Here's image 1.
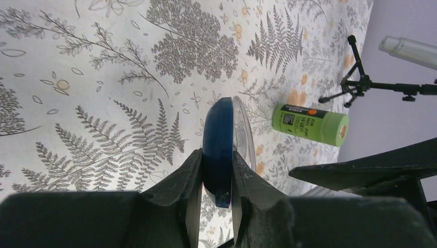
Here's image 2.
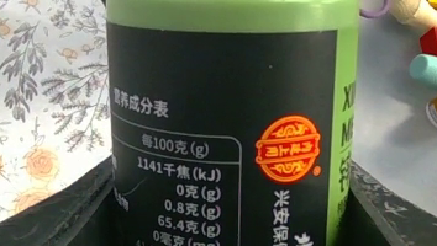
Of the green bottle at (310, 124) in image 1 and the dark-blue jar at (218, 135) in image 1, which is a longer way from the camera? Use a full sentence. Comparing the green bottle at (310, 124) in image 1 with the dark-blue jar at (218, 135) in image 1, the object at greater depth is the green bottle.
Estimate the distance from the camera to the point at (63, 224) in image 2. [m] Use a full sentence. From the look of it, the point at (63, 224) in image 2 is 0.091 metres from the camera.
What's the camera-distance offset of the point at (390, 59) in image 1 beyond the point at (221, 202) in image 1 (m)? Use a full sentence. The offset in depth of the point at (390, 59) in image 1 relative to the point at (221, 202) in image 1 is 0.502 metres.
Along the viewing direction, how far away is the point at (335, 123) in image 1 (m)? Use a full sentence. In camera coordinates, the point at (335, 123) in image 1 has a depth of 0.317 metres.
